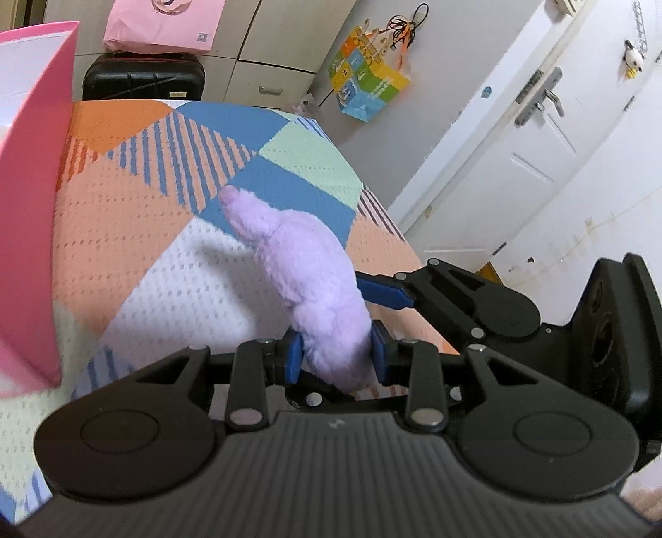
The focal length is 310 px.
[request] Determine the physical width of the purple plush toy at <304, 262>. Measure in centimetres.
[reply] 3.8 cm or so.
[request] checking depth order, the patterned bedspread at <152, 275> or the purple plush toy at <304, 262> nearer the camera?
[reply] That's the purple plush toy.
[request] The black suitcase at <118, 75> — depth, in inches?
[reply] It's 20.9 in away.
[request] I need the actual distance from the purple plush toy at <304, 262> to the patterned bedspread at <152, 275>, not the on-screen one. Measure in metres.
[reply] 0.116 m or so.
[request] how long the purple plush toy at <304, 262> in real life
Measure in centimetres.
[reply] Roughly 9.4 cm.
